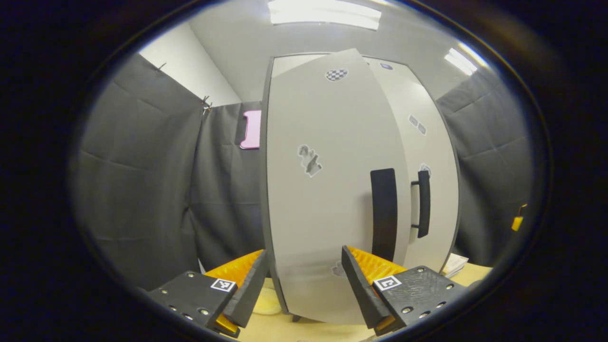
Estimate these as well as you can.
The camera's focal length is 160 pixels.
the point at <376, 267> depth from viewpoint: 85 mm
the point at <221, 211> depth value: 633 mm
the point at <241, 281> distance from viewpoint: 72 mm
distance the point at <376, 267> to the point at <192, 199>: 814 mm
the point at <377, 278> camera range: 71 mm
